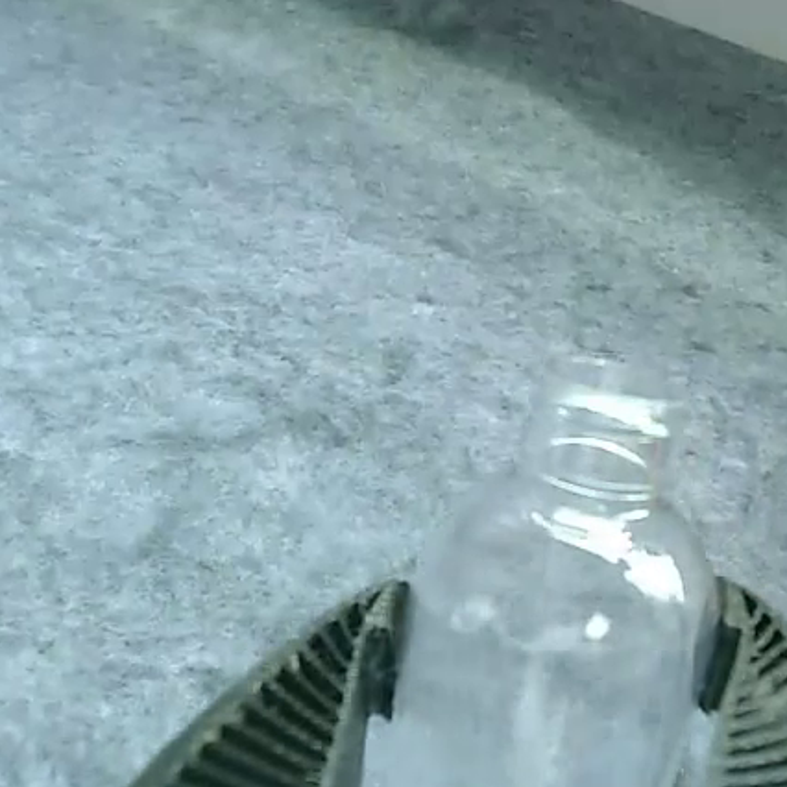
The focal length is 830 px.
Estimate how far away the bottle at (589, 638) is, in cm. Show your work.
Real size ≈ 4.0 cm
Edge pixels: (410, 610), (698, 656)
Apparent size = √((698 − 410)² + (656 − 610)²) = 292 px
Distance = focal length × real size ÷ apparent size = 830 × 4.0 ÷ 292 = 11.4 cm
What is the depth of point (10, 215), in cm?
27.2
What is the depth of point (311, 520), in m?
0.22
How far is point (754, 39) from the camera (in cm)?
40.3
